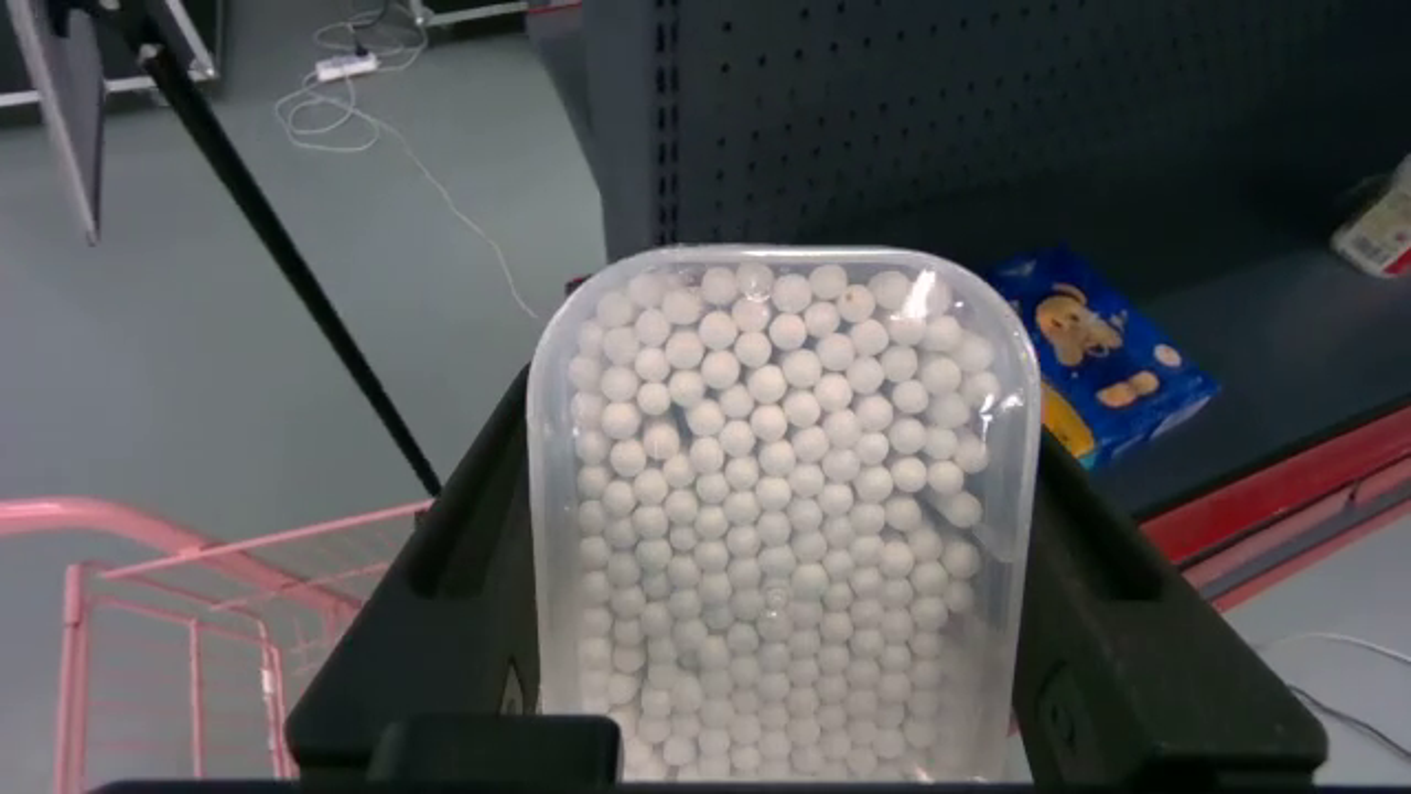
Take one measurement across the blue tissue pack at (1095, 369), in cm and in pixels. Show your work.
Physical size ≈ 14.2 cm
Opposite edges: (993, 267), (1160, 434)
Size in the image = √((1160 − 993)² + (434 − 267)²) = 236 px
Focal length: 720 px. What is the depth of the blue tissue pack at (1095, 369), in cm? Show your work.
Depth = focal length × physical size / size in the image = 720 × 14.2 / 236 = 43.3 cm
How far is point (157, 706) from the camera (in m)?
1.236
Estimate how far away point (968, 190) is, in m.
0.597
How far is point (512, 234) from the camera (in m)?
1.914
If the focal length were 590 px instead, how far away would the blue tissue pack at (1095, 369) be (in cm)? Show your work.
Depth = focal length × physical size / size in the image = 590 × 14.2 / 236 = 35.5 cm
